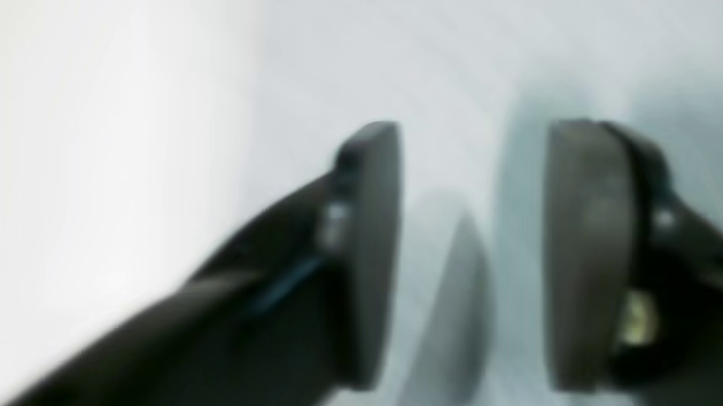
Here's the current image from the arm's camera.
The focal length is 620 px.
Depth estimate for the surface at column 166, row 92, please. I need it in millimetres.
approximately 191 mm
Would the surface at column 467, row 70 be more than 300 mm from the camera in this shot? (yes/no)
no
What's the length of the vector from the surface at column 148, row 131 to the surface at column 366, row 72 in millimetres?
approximately 62 mm
Estimate how far from the lens the surface at column 15, row 16 is. I need it in millimetres.
approximately 201 mm
Find the depth of the surface at column 386, row 45. I need it in millimetres.
approximately 181 mm
